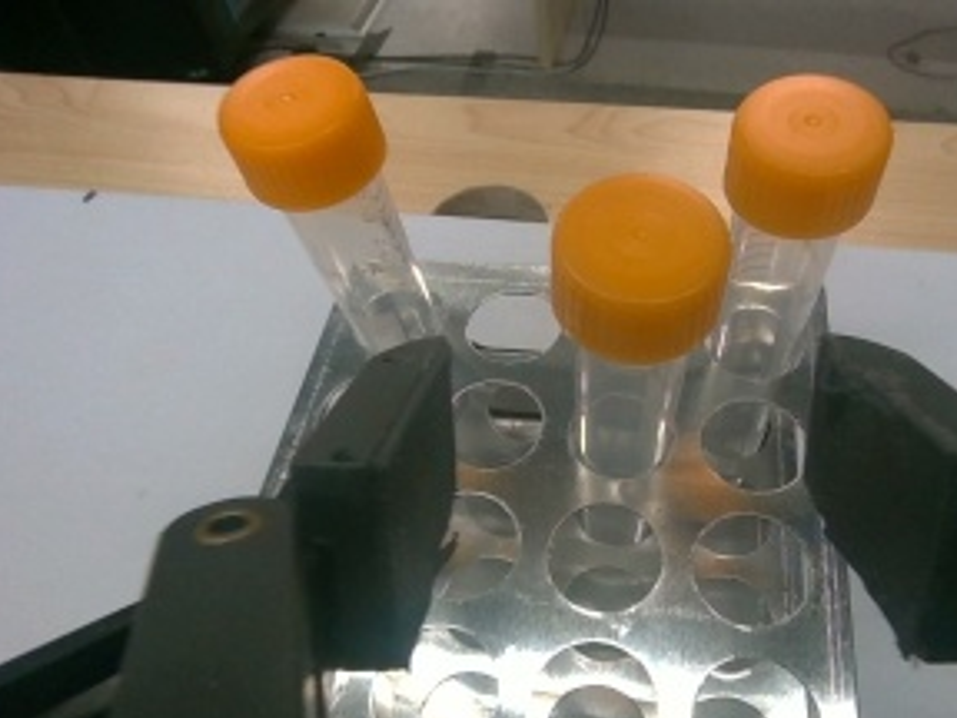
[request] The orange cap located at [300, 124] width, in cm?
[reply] 2.0 centimeters.
